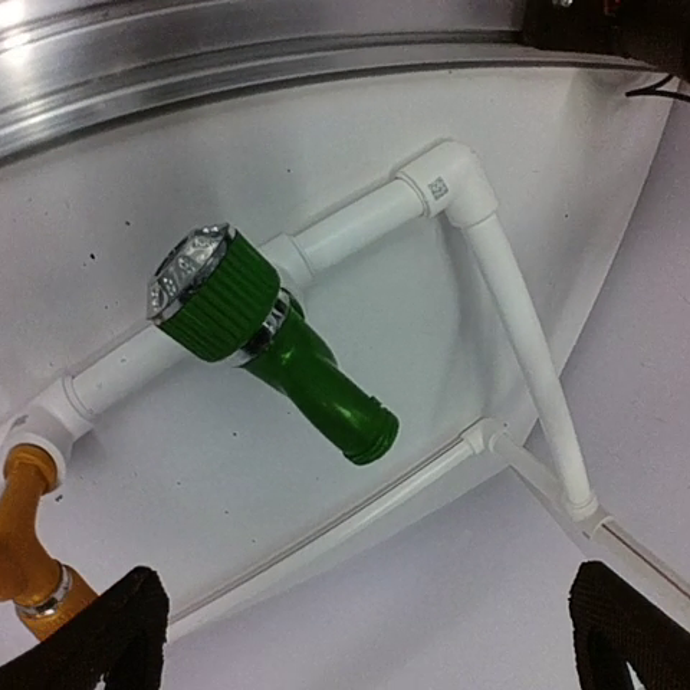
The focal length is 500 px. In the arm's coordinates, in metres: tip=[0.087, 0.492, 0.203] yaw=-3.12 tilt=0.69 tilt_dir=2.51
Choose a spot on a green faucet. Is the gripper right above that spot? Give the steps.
Green faucet: pixel (272, 347)
Going straight down, the gripper lands at: (219, 341)
Gap right in the image ≈ 0.014 m
Gap up in the image ≈ -0.006 m
Image right, in the arm's axes = (cos(yaw), sin(yaw)) = (cos(-3.12), sin(-3.12)) = (-1.000, -0.022)
Image up, in the arm's axes = (-sin(yaw), cos(yaw)) = (0.022, -1.000)
Move = gap right · image right + gap up · image up = 0.014 · (-1.000, -0.022) + (-0.006) · (0.022, -1.000) = (-0.014, 0.006) m
Goal = tip + move = (0.087, 0.492) + (-0.014, 0.006) = (0.073, 0.498) m
Length of the move = √((-0.014)² + 0.006²) = 0.015 m
Lined up (within 0.02 m)? 0.015 < 0.02, so yes
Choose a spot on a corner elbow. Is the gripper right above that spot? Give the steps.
Corner elbow: pixel (444, 178)
Going straight down, the gripper lands at: (219, 341)
Gap right in the image ≈ 0.156 m
Gap up in the image ≈ -0.035 m (measured in the arm's xy plane; from this camera angle, the point appears above the landing spot)
Image right, in the arm's axes = (cos(yaw), sin(yaw)) = (cos(-3.12), sin(-3.12)) = (-1.000, -0.022)
Image up, in the arm's axes = (-sin(yaw), cos(yaw)) = (0.022, -1.000)
Move = gap right · image right + gap up · image up = 0.156 · (-1.000, -0.022) + (-0.035) · (0.022, -1.000) = (-0.157, 0.032) m
Goal = tip + move = (0.087, 0.492) + (-0.157, 0.032) = (-0.070, 0.524) m
Length of the move = √((-0.157)² + 0.032²) = 0.160 m
Lined up (within 0.02 m)? 0.160 ≥ 0.02, so no
